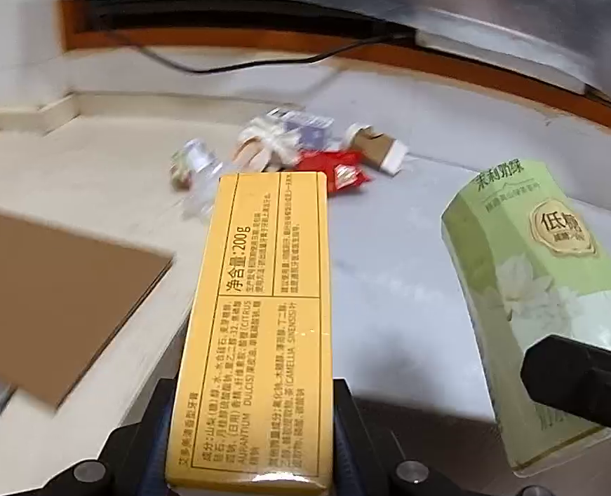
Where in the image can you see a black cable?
[252,65]

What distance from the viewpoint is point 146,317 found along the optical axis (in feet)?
1.012

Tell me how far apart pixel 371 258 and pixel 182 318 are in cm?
18.0

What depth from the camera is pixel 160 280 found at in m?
0.343

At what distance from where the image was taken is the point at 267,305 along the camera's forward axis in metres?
0.113

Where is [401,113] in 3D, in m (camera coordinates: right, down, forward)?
(0.135, -0.185, 0.569)

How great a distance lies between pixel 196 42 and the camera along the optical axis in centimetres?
56.7

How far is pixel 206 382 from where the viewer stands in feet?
0.322

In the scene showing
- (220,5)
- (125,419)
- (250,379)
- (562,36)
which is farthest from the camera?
(220,5)

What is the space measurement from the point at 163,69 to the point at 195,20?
0.093 m

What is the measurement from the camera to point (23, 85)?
589mm

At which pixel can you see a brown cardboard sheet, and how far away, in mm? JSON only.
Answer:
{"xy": [12, 289], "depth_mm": 311}

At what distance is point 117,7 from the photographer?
0.554 m

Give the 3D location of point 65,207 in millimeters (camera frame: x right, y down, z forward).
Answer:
(-264, -50, 428)

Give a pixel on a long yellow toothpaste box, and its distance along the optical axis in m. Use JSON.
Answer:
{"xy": [257, 324], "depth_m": 0.109}

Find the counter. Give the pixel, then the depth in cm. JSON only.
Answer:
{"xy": [405, 225], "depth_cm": 44.9}

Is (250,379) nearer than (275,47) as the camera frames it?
Yes

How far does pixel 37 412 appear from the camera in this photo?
0.742 feet

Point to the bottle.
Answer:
(538, 310)

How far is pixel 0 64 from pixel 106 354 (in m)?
0.633

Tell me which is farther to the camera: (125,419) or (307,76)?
(307,76)

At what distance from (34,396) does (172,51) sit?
0.528 meters
